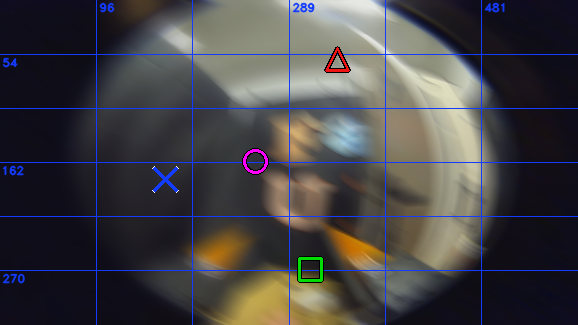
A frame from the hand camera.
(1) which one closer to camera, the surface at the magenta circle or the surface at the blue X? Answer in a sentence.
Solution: From the camera's viewpoint, the closer of the surface at the magenta circle and the surface at the blue X is the surface at the blue X.
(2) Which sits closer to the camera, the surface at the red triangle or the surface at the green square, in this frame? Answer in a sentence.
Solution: In the depth comparison of the surface at the red triangle and the surface at the green square, the closer one is the surface at the green square.
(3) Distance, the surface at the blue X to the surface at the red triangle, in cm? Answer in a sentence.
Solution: The direct distance between the surface at the blue X and the surface at the red triangle works out to 188 centimetres.
